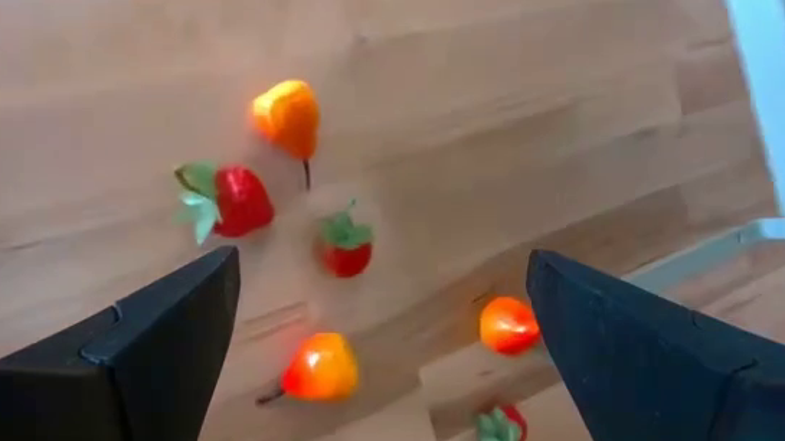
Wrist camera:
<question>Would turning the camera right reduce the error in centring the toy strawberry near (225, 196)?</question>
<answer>No.</answer>
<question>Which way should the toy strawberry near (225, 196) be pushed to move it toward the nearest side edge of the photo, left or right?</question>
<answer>Left.</answer>
